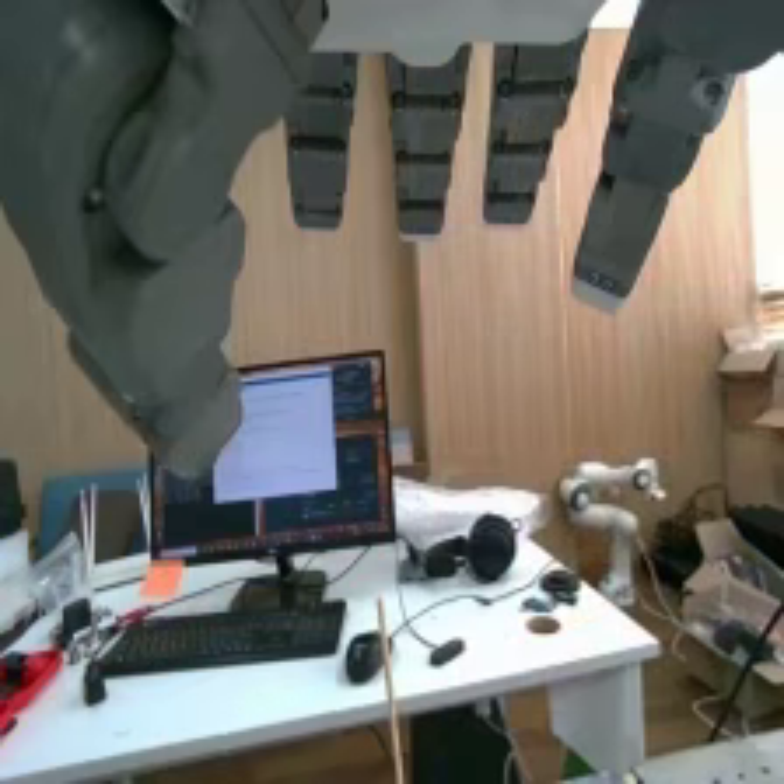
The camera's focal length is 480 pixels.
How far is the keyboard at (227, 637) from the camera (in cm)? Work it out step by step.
Real span ≈ 42.4 cm
Edges: (111, 649), (341, 627)
Apparent span = sqrt((341 - 111)^2 + (649 - 627)^2) = 231 px
Distance from the camera = focal length * real span / apparent span = 480 * 42.4 / 231 = 88.1 cm
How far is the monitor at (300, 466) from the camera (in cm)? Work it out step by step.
Real span ≈ 52.1 cm
Edges: (150, 475), (388, 461)
Apparent span = sqrt((388 - 150)^2 + (475 - 461)^2) = 238 px
Distance from the camera = focal length * real span / apparent span = 480 * 52.1 / 238 = 105.1 cm
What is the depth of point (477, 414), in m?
2.58
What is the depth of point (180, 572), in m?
1.01
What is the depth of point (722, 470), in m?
2.89
